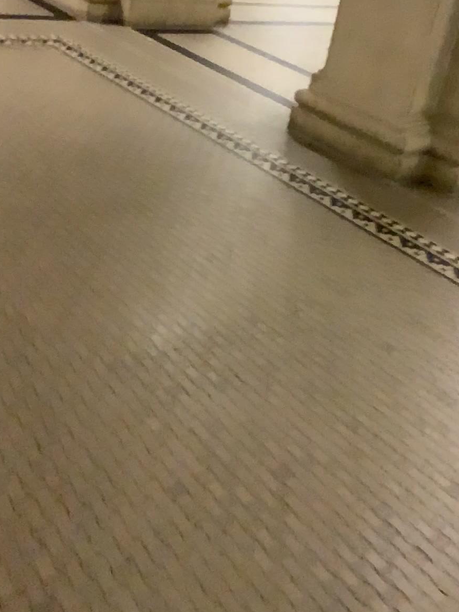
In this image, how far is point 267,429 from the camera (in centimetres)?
202

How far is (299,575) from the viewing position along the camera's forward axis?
5.41 feet

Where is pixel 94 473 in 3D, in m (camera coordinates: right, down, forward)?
(-0.28, 0.34, 1.79)

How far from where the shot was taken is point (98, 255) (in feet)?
8.49

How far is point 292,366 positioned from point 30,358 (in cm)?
68

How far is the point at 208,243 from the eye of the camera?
2806 millimetres

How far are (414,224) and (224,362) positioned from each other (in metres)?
1.36

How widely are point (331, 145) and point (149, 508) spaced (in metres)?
2.48

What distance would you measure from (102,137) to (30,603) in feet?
7.74

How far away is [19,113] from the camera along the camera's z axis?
358cm

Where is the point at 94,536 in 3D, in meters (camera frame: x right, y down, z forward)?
(-0.25, 0.43, 1.65)

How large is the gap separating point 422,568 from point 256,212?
1.66 metres

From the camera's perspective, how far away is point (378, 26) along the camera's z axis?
3.61 m

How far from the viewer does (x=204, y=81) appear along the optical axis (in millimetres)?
4561

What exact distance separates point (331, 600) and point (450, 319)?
126 cm

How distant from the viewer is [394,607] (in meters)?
1.62

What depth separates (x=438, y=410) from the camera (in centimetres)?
220

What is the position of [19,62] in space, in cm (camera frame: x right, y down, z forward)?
(-107, -124, 422)
